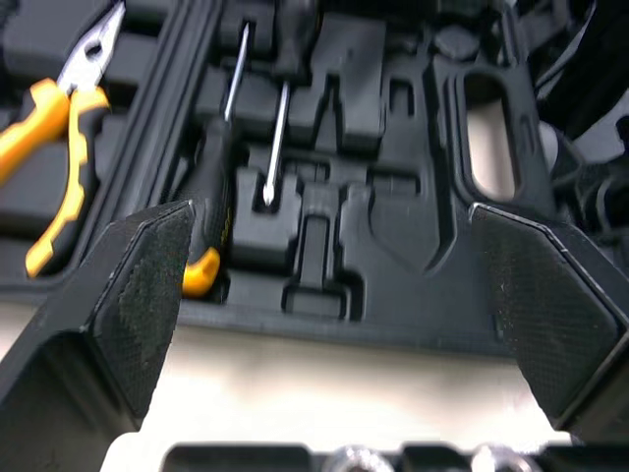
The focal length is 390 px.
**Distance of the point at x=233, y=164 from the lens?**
That's 17.9 cm.

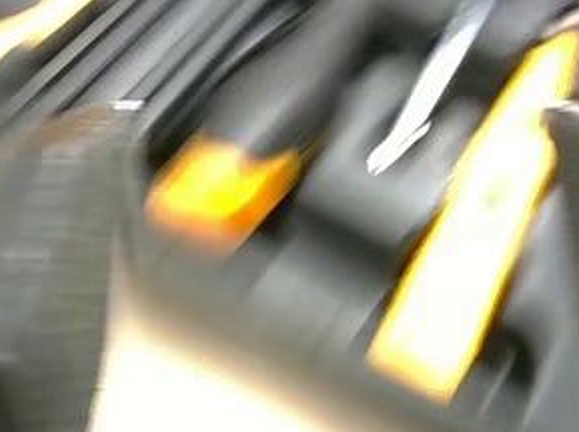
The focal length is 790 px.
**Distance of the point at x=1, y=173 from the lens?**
That's 7.4 cm.

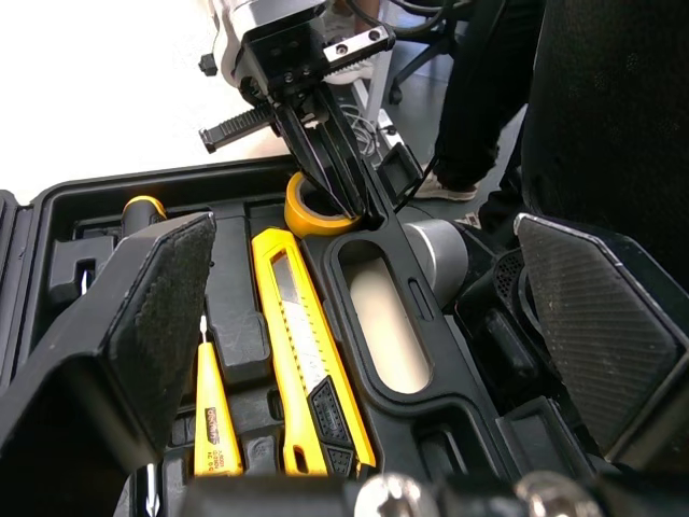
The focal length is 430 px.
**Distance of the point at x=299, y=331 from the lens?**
That's 21.3 cm.

